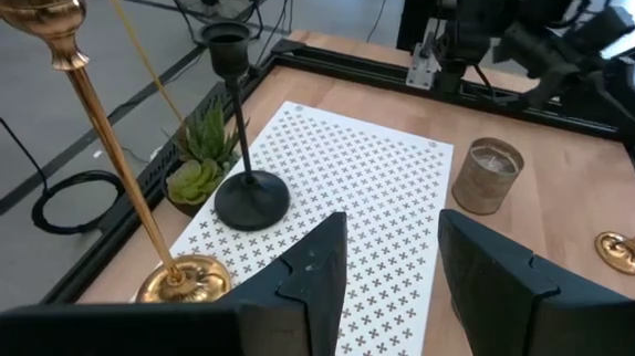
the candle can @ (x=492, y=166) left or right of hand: right
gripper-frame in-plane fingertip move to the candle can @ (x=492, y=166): 0.179 m right; 0.124 m down
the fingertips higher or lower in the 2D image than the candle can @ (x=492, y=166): lower
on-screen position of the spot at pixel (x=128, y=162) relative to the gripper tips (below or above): above
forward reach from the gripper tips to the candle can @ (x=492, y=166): 0.372 m
